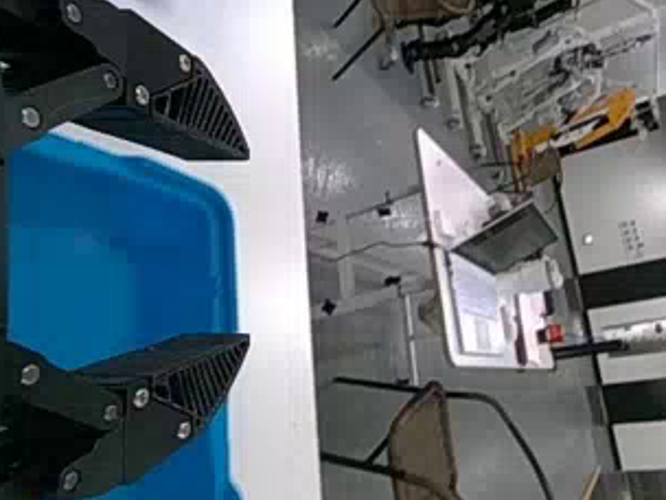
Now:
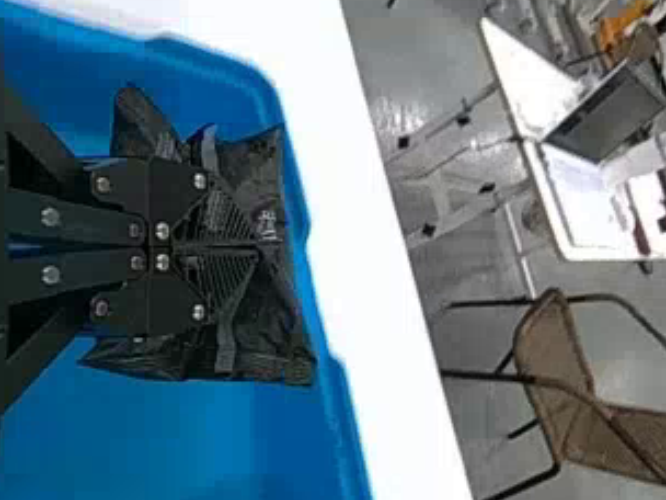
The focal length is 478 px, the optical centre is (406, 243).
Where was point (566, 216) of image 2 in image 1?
[460, 322]
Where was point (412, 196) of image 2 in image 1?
[321, 269]
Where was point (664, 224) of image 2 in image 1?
[542, 337]
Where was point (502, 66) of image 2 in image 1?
[428, 175]
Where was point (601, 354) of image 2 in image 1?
[468, 445]
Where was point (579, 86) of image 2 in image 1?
[490, 200]
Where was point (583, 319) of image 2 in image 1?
[458, 413]
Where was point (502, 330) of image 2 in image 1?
[382, 415]
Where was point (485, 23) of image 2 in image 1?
[420, 131]
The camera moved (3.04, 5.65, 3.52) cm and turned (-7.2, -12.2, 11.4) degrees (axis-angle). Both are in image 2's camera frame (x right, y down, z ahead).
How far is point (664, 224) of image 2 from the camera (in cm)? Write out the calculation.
Match in image 1: (542, 337)
Lens distortion: small
Corrected for the turn = (542, 337) rotated by (7.2, 12.2, -11.4) degrees = (669, 240)
Shift in y = 240 - 224 = 16 px
Pixels from centre = 240 - 243 = -3 px
Depth = (focal length * move down - pixels from centre * move ahead) / shift = (478 * 5.65 - (-3) * 3.52) / 16 = (2700.7 - (-10.56)) / 16 = 2711.26 / 16 = 169.5 cm
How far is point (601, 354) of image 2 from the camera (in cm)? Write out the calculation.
Match in image 1: (468, 445)
Lens distortion: small
Corrected for the turn = (468, 445) rotated by (7.2, 12.2, -11.4) degrees = (605, 361)
Shift in y = 361 - 354 = 7 px, too small to triangulate
Depth ~ 295.4 cm
